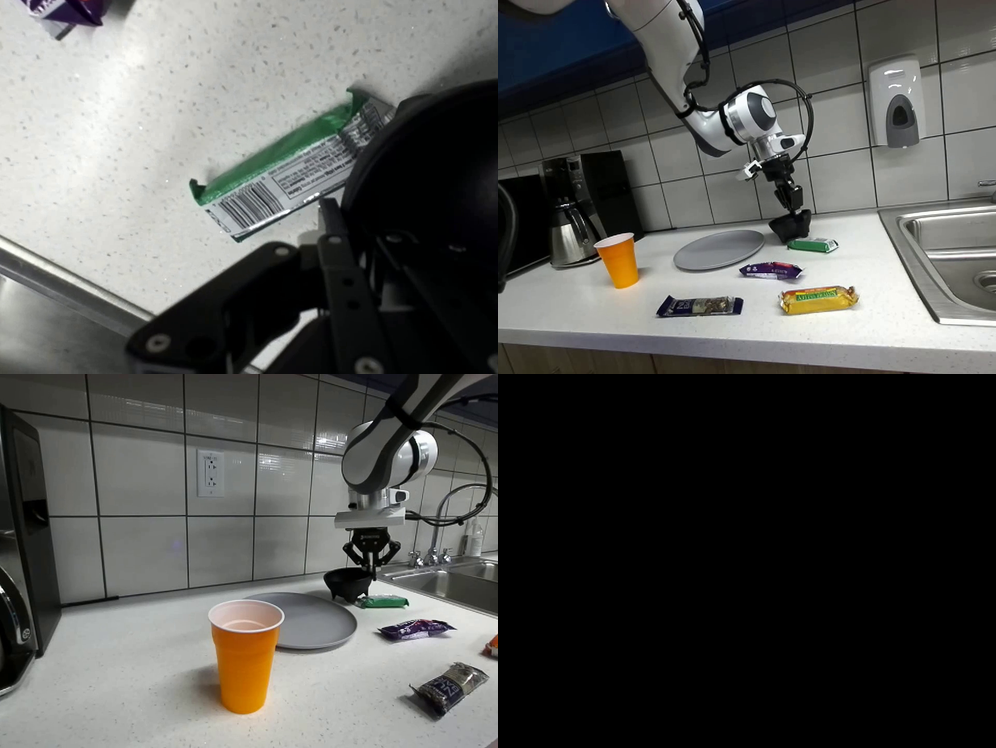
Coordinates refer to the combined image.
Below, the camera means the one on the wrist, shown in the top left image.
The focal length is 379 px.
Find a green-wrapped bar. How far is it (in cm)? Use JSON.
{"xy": [282, 166], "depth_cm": 21.1}
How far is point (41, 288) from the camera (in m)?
0.32
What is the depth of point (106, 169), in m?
0.26
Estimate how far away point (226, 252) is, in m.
0.28
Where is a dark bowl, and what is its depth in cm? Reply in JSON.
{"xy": [489, 170], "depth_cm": 17.7}
